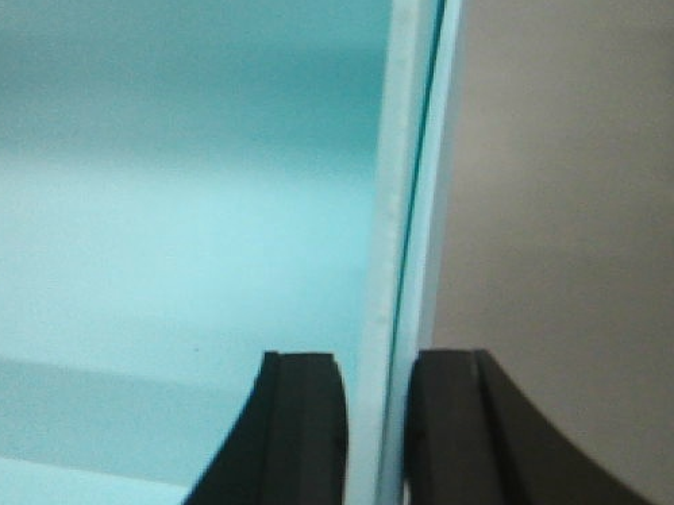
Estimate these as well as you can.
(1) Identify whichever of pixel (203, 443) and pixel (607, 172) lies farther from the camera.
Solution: pixel (607, 172)
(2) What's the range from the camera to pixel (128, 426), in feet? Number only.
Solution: 0.8
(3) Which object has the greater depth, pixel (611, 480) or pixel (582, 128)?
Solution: pixel (582, 128)
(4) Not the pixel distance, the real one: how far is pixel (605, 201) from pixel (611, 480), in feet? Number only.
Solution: 5.2
